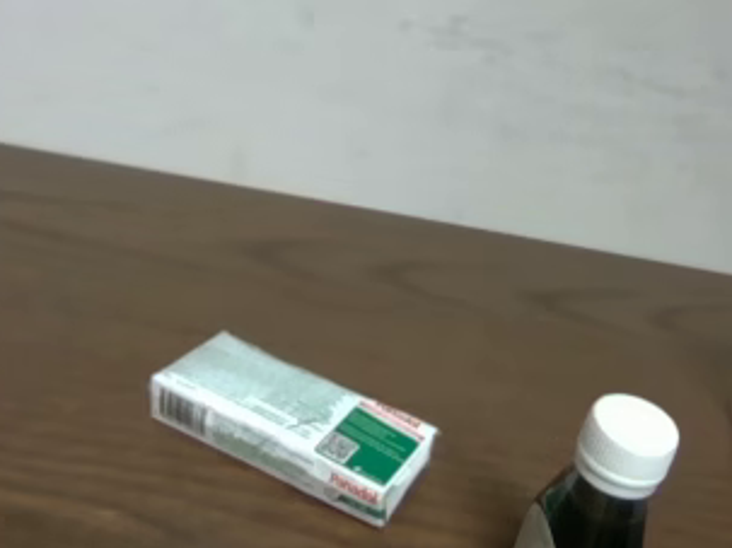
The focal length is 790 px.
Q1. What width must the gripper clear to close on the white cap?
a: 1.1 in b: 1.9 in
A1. a

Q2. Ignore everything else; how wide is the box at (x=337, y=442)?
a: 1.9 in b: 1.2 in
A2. a

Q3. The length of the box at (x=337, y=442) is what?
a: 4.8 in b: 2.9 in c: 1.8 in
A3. a

